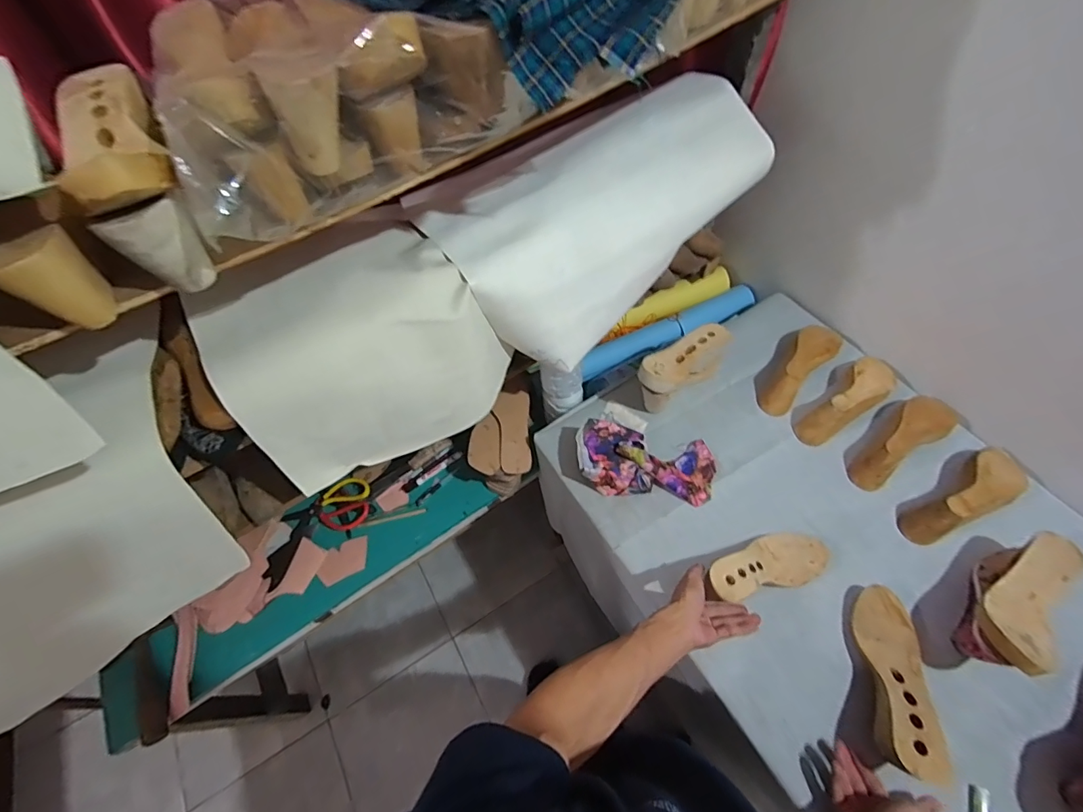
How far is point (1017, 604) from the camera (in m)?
0.622
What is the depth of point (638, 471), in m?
0.802
